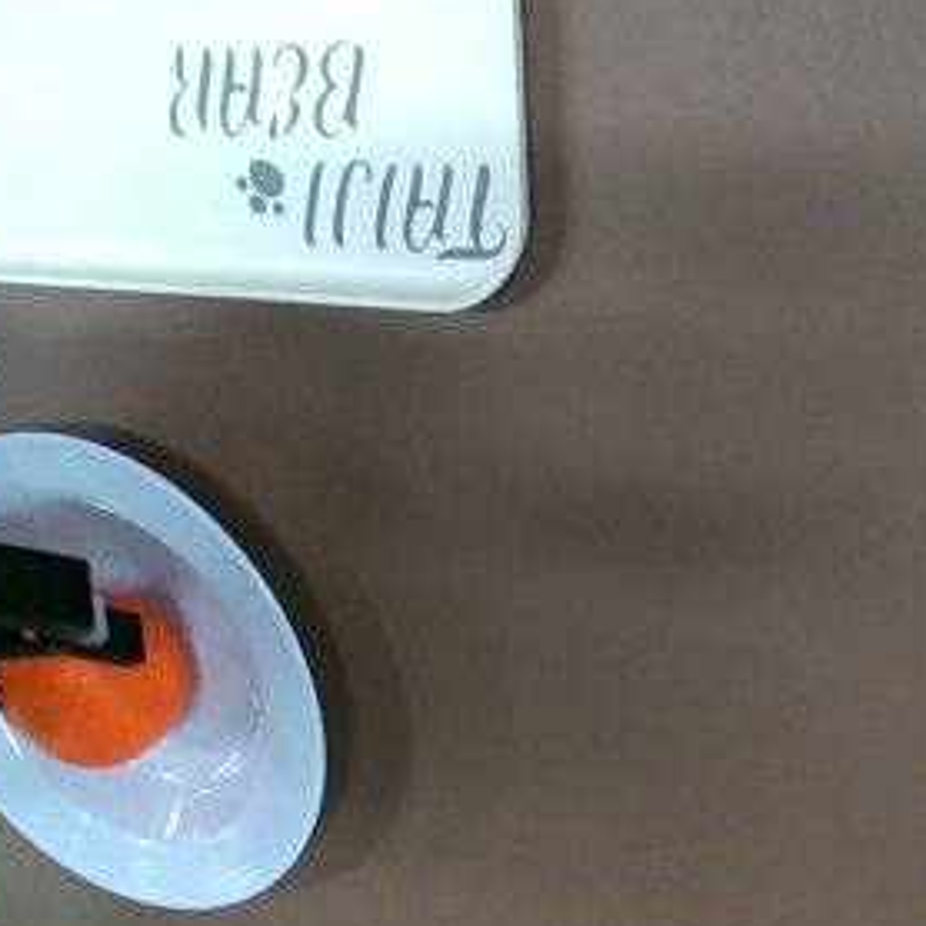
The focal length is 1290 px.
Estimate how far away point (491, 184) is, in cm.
42.4
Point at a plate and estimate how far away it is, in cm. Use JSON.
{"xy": [204, 817], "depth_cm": 55.9}
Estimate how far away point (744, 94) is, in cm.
38.6
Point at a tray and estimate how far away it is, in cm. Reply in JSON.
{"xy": [184, 48], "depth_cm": 44.7}
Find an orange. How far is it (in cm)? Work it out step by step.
Location: (94, 714)
Endpoints: (24, 738), (178, 639)
Size in pixels = √((178 − 24)² + (738 − 639)²) = 183 px
Physical size ≈ 7.6 cm
Distance from the camera = focal length × physical size ÷ size in pixels = 1290 × 7.6 ÷ 183 = 53.6 cm
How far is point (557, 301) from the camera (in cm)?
43.4
